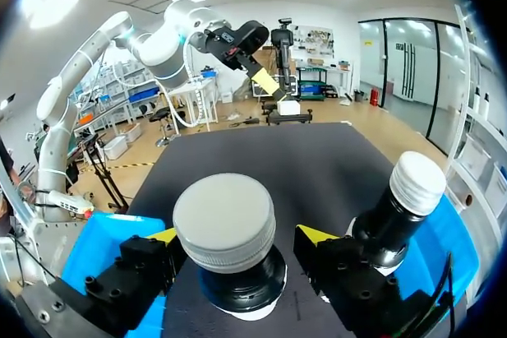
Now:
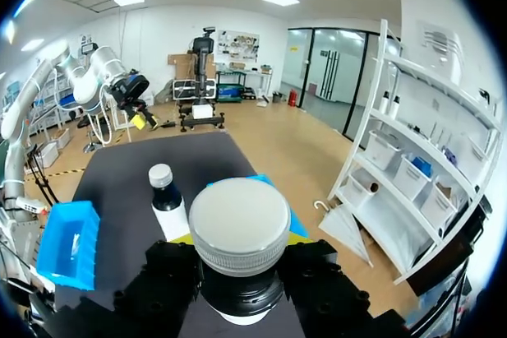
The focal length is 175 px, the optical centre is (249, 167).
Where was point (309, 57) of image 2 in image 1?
[385, 52]
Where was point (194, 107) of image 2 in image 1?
[280, 103]
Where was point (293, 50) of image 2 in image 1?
[368, 44]
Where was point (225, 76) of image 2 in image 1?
[306, 73]
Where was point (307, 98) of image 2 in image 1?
[387, 97]
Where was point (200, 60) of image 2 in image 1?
[282, 52]
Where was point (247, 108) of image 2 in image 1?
[331, 106]
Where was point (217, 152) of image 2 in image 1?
[351, 148]
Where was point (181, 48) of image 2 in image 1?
hidden
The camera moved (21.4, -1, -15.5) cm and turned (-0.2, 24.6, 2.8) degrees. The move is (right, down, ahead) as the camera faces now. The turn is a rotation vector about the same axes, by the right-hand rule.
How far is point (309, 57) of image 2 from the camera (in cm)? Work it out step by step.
In image 1: (385, 52)
Lens distortion: too large to triangulate
Estimated depth ~ 347.5 cm
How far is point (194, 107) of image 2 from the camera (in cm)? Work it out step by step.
In image 1: (280, 103)
Lens distortion: small
Corrected for the turn = (280, 103) rotated by (0.2, -24.6, -2.8) degrees = (200, 101)
Disparity in x = 200 - 194 = 6 px, too small to triangulate
Estimated depth ~ 239.6 cm
